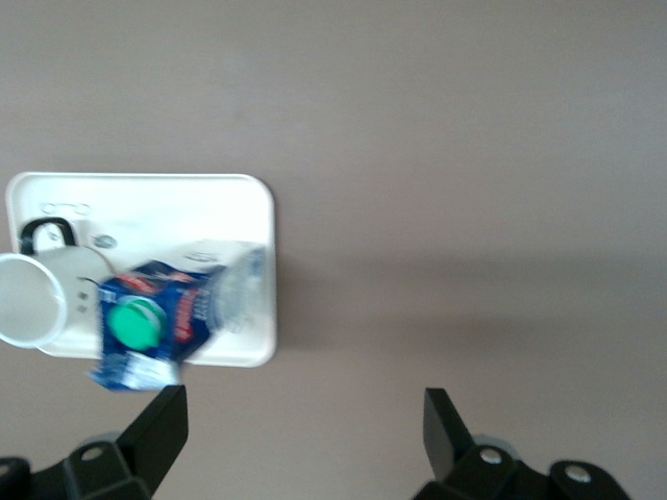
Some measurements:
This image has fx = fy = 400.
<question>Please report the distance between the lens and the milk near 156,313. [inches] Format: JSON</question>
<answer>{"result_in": 11.1}</answer>
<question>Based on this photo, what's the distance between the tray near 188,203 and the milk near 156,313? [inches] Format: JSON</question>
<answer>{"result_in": 7.7}</answer>
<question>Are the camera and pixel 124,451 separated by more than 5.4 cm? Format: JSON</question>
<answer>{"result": true}</answer>
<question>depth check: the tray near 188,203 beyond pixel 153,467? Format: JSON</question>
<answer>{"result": true}</answer>
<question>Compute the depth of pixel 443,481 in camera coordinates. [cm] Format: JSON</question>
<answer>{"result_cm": 9.2}</answer>
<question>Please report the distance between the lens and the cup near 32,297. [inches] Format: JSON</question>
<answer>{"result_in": 17.1}</answer>
